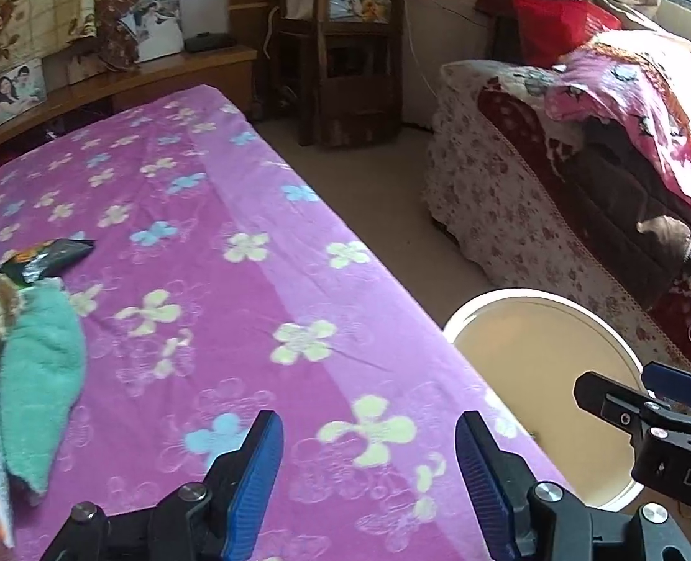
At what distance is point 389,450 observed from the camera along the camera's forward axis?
0.617ft

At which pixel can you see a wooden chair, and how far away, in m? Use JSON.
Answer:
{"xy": [355, 39], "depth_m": 1.254}

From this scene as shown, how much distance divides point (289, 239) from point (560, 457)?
47.1 centimetres

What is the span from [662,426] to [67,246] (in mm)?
409

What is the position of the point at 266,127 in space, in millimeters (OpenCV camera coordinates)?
(-360, -697, 1606)

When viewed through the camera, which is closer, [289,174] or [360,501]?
[360,501]

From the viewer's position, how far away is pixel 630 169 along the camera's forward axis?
0.478 meters

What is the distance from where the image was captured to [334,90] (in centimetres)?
126.4

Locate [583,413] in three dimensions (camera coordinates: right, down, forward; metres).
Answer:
(0.310, 0.167, 0.404)

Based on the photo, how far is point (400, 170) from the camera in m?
1.339

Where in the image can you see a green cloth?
(37,373)

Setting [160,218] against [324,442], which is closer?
[324,442]

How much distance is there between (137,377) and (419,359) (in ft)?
0.593

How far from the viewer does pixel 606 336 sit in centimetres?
37.0

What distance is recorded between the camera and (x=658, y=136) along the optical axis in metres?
0.442

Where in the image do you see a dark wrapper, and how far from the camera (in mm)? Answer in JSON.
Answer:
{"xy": [51, 259], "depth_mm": 249}

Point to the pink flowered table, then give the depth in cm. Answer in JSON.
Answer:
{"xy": [256, 193], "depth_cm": 36.4}

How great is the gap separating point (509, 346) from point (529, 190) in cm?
39.6

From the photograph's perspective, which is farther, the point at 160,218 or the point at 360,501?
the point at 160,218

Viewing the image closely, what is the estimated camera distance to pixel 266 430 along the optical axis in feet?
0.334

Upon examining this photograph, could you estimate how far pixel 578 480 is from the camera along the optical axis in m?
0.375
